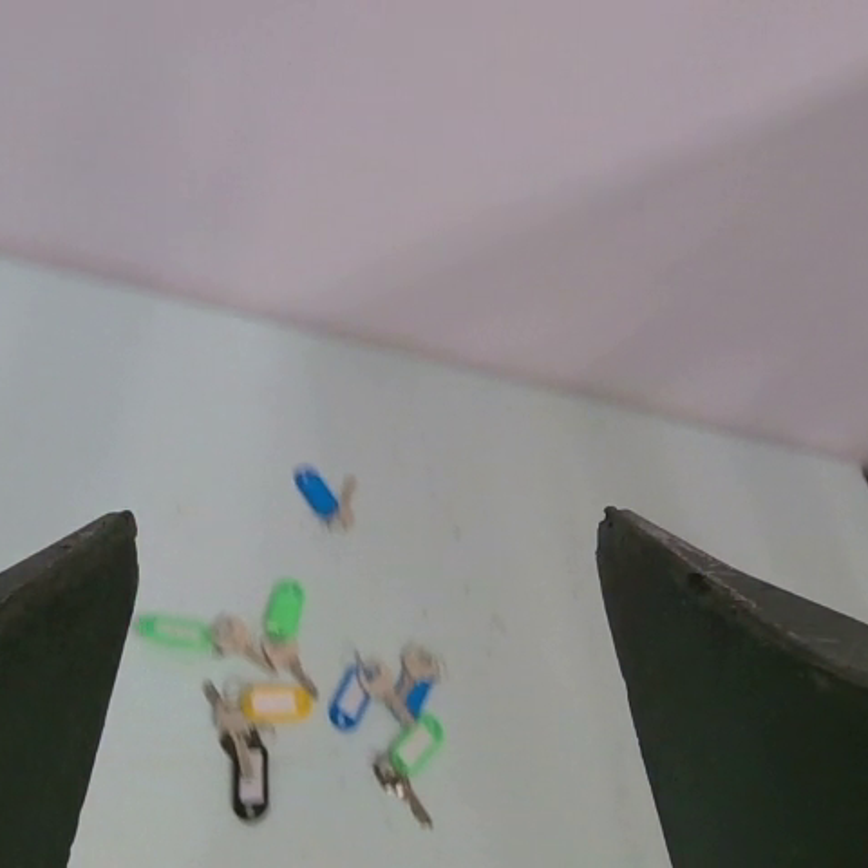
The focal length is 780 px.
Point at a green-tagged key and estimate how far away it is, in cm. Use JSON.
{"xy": [283, 613], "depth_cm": 55.8}
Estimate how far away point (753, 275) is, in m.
0.719
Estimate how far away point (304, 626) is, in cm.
56.2
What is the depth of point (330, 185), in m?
0.625
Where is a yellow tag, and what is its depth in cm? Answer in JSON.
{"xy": [277, 704], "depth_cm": 51.7}
